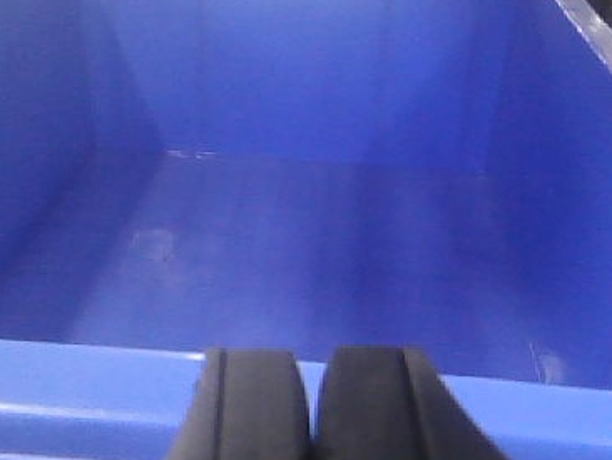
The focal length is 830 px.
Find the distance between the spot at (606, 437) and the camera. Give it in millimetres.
175
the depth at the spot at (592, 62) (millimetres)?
406
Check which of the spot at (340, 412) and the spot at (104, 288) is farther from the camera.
spot at (104, 288)
